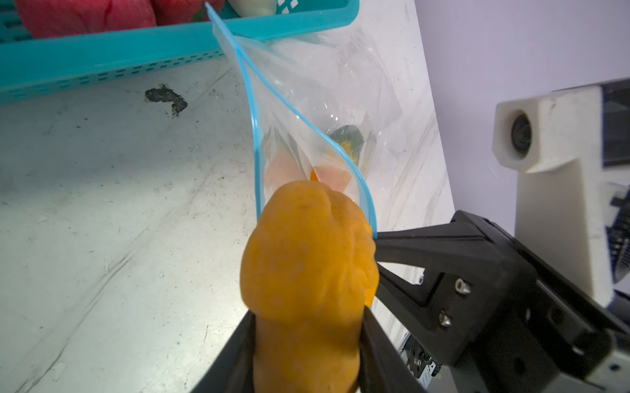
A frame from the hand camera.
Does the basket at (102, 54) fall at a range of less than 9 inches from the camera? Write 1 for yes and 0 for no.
1
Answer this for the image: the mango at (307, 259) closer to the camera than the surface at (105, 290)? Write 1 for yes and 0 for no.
1
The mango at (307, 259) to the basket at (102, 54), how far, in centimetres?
11.9 centimetres
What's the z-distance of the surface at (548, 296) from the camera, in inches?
3.9 inches
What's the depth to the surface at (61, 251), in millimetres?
156 millimetres
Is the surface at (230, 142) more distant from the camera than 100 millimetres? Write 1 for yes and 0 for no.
1
